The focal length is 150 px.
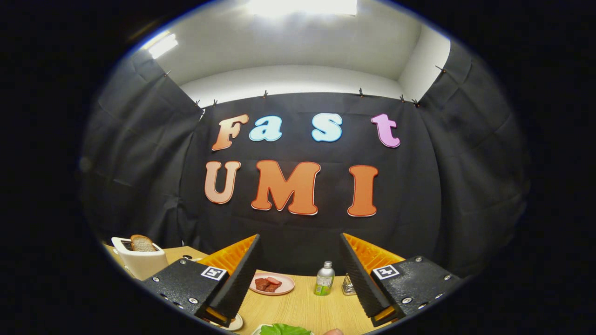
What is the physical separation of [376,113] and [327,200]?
0.788 m

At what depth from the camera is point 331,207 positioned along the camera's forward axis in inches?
29.73

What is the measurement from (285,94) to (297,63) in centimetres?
147.6

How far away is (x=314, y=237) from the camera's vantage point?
0.715 meters

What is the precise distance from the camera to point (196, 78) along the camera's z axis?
186.2cm

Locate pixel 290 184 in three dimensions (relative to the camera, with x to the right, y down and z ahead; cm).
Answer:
(-6.5, 6.5, 81.9)

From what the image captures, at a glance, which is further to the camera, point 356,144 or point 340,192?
point 356,144

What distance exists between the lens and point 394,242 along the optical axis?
0.647 meters

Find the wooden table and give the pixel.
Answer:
[298,304]

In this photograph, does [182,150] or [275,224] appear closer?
[275,224]

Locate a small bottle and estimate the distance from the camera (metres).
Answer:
(324,278), 0.386 metres

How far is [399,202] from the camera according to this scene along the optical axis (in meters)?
0.717

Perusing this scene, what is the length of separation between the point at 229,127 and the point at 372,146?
1.040 m

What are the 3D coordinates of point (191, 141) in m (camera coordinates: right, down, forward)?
(-1.001, -0.334, 1.089)

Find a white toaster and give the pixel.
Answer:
(139,260)

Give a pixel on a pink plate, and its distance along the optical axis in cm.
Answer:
(272,284), 44.6 cm

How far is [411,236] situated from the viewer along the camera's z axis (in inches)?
25.07

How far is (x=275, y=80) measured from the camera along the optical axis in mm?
1739

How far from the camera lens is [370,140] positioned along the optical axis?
85.7 centimetres

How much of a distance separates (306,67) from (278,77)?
0.538m

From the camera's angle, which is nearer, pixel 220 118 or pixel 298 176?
pixel 298 176
